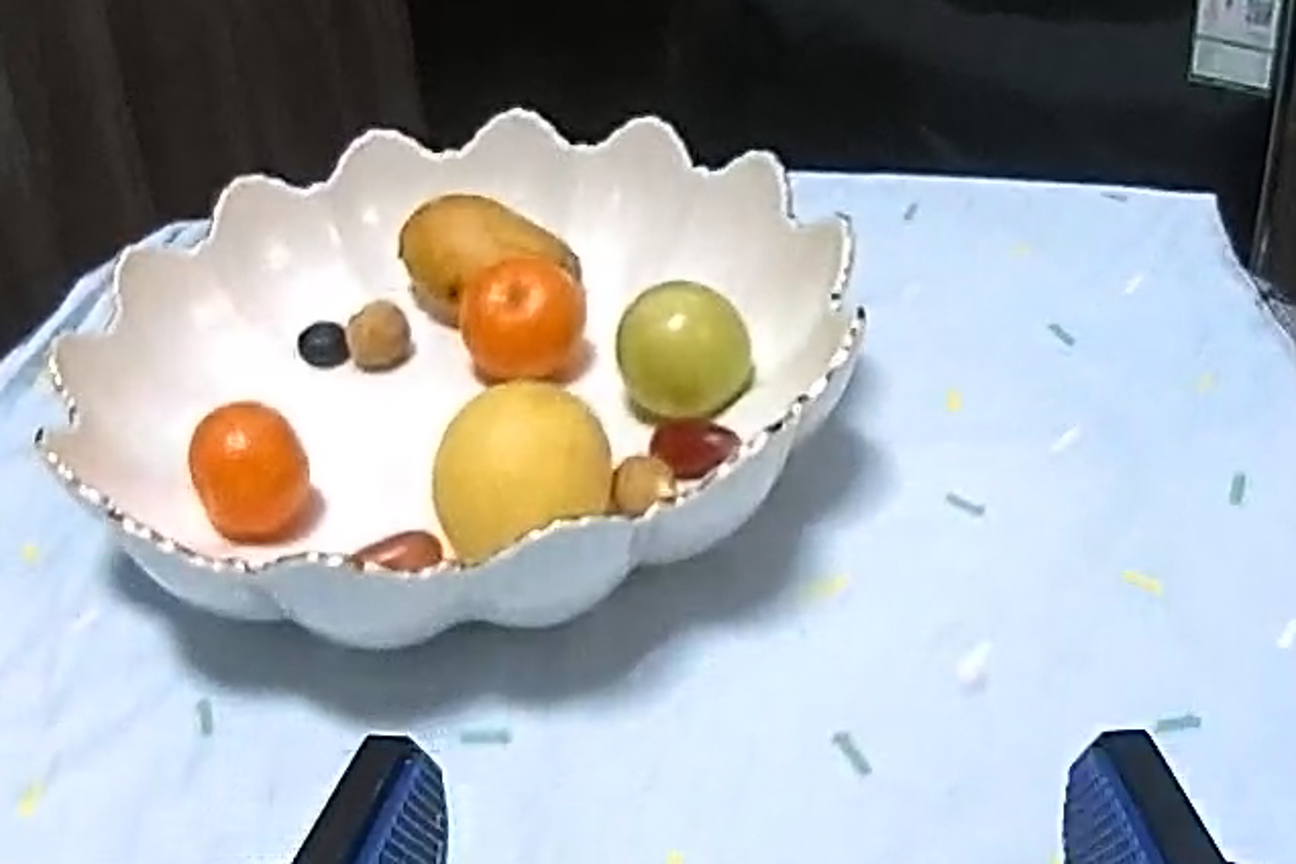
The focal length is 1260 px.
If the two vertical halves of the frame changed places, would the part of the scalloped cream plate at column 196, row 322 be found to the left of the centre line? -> no
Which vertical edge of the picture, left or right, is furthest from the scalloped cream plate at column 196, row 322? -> right
